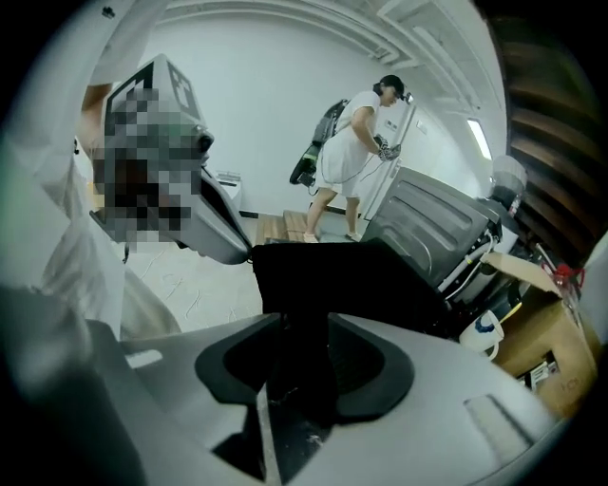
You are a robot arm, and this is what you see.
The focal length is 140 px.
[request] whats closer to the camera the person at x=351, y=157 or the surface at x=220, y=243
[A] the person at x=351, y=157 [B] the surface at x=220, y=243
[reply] B
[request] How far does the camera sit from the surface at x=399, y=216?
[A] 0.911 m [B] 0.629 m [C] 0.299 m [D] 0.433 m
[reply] B
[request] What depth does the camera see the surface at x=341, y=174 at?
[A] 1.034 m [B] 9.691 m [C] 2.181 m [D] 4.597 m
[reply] A
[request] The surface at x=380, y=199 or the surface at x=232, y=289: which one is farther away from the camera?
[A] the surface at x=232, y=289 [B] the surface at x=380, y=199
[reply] B
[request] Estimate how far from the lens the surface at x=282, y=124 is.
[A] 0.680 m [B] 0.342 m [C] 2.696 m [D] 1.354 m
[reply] D
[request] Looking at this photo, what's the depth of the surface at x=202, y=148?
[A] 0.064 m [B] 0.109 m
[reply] B
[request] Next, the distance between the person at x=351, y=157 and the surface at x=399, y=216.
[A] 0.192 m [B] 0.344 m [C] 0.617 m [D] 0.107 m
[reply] C
